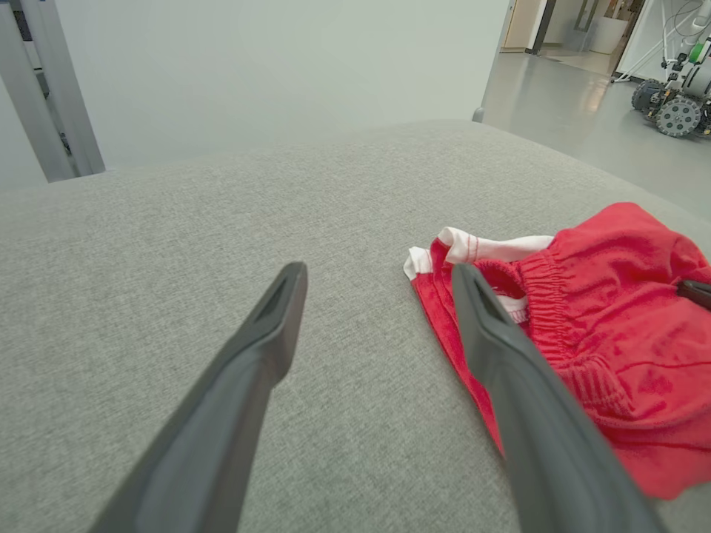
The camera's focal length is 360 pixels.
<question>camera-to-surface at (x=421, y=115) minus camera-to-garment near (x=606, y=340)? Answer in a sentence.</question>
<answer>The surface at (x=421, y=115) is more remote from the camera than the garment near (x=606, y=340) by 28 inches.</answer>
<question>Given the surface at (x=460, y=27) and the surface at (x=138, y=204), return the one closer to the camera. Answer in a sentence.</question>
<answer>Comparing the surface at (x=460, y=27) and the surface at (x=138, y=204), the smaller distance from the camera belongs to the surface at (x=138, y=204).</answer>
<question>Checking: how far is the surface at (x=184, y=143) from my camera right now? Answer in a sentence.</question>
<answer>The distance between the camera and the surface at (x=184, y=143) comes out to 24 inches.</answer>
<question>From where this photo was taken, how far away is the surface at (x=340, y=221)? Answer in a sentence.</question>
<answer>The distance between the camera and the surface at (x=340, y=221) comes out to 10 inches.</answer>
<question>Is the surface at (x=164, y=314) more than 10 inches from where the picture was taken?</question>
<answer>No.</answer>
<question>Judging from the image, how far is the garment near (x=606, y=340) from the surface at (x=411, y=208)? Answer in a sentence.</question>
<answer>Between the garment near (x=606, y=340) and the surface at (x=411, y=208), the distance is 6 inches.</answer>
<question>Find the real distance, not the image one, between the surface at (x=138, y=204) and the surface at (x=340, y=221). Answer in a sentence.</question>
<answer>The distance from the surface at (x=138, y=204) to the surface at (x=340, y=221) is 6 inches.</answer>
